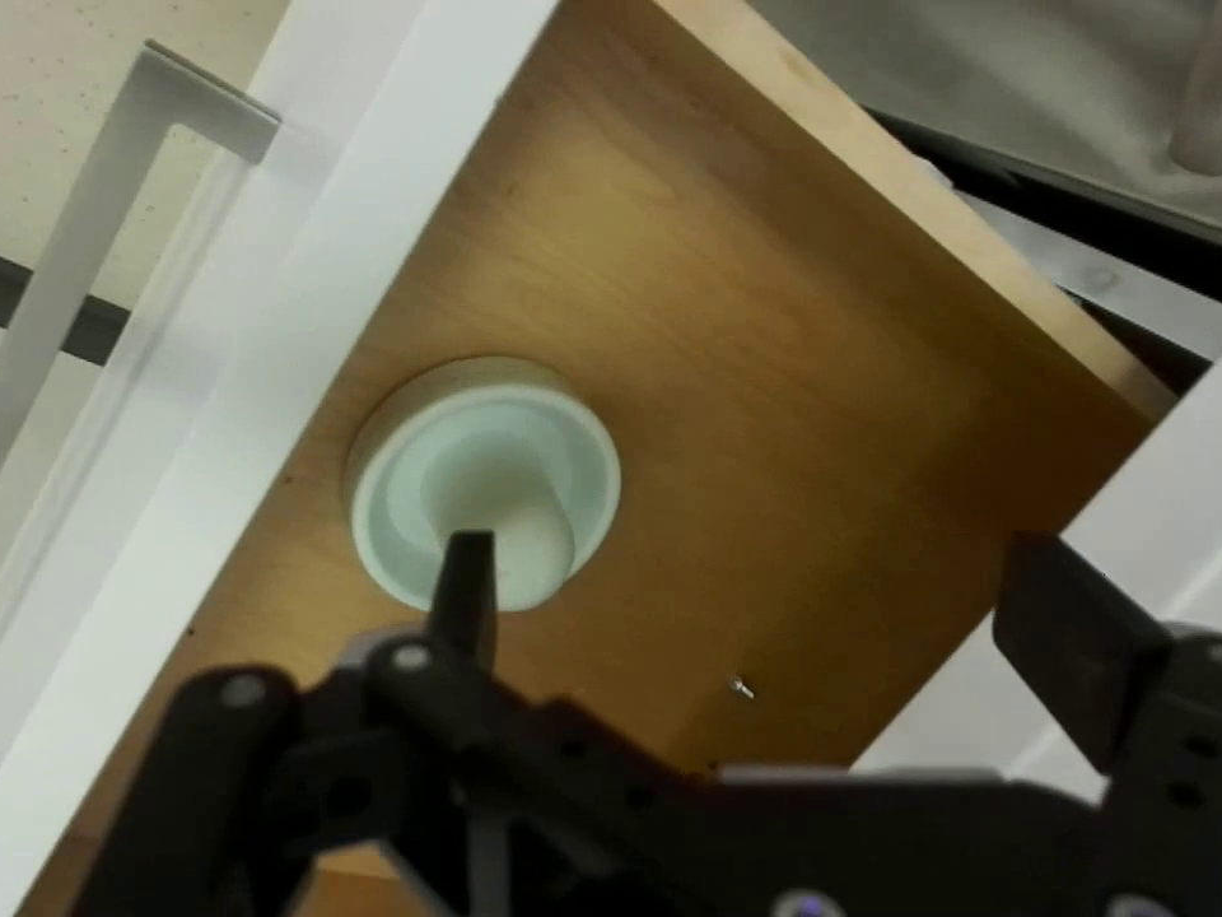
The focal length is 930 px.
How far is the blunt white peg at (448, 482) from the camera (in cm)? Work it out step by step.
Physical size ≈ 10.2 cm
Endpoints: (346, 479), (620, 488)
Apparent size = √((620 - 346)² + (488 - 479)²) = 274 px
Depth = focal length · physical size / apparent size = 930 · 10.2 / 274 = 34.6 cm
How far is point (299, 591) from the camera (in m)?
0.357
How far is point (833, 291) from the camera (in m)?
0.368
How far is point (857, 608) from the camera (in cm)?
47.7
